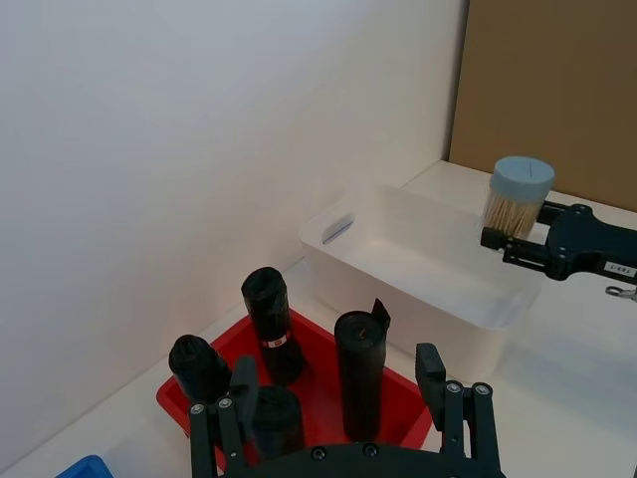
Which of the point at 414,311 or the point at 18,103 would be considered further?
the point at 414,311

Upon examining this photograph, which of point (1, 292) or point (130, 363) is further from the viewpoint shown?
point (130, 363)

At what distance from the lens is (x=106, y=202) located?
403 millimetres

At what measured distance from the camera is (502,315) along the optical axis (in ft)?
1.794

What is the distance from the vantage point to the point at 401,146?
805mm

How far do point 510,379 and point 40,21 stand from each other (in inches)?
23.44

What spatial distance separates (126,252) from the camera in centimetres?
43.9

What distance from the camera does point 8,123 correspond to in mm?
321

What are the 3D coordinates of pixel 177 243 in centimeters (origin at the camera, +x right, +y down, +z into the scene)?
(-17.7, 1.3, 48.6)

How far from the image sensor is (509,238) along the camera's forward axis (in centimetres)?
36.2

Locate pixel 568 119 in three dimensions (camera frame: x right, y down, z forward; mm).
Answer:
(472, -217, 738)

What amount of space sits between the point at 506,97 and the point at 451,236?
0.393 metres

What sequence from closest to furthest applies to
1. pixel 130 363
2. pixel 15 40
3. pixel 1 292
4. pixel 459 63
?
pixel 15 40
pixel 1 292
pixel 130 363
pixel 459 63

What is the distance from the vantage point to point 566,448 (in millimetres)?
407

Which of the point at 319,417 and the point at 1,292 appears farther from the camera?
the point at 319,417

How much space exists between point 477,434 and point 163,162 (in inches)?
15.80

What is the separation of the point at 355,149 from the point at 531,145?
393 mm

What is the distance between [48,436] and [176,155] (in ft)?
1.169

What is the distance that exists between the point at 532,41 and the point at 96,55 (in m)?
0.730

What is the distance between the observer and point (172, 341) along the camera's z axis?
21.13 inches

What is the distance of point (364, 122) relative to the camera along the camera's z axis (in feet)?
2.236

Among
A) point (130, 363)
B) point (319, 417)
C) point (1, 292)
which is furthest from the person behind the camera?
point (130, 363)

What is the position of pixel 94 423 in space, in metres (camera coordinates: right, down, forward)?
(-0.271, 0.228, 0.466)
